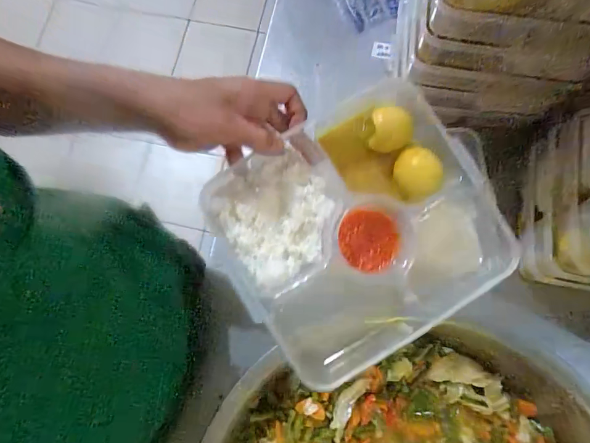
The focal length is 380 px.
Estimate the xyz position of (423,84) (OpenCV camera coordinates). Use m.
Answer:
(0.182, -0.194, 0.549)

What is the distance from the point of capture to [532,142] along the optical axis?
56.0 centimetres

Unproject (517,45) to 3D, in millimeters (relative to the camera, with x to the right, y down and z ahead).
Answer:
(255, -203, 449)

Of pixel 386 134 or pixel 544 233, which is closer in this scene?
pixel 386 134

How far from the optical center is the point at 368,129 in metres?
0.371

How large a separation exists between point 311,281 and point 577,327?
0.432 meters

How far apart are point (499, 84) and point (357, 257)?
0.328m

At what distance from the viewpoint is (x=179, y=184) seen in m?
0.632

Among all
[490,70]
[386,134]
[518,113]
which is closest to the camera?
[386,134]

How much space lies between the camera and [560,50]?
44.6cm

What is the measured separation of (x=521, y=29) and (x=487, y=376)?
0.393m

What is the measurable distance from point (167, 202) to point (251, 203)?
1.121 feet

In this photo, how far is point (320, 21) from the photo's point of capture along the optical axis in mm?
730

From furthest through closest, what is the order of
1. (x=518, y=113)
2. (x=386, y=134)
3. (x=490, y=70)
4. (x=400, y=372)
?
1. (x=518, y=113)
2. (x=490, y=70)
3. (x=400, y=372)
4. (x=386, y=134)

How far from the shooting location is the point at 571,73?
0.471 m

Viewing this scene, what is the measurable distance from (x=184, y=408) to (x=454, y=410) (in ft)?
1.097

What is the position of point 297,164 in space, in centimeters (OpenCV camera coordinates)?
(0.2, -5.7, 37.9)

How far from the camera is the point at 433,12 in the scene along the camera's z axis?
1.474 feet

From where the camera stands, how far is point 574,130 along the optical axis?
523 mm

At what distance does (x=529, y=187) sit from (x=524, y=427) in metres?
0.319

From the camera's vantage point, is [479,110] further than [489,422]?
Yes

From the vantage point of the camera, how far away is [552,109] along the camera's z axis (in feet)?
1.705

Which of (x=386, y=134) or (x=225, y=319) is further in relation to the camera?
(x=225, y=319)
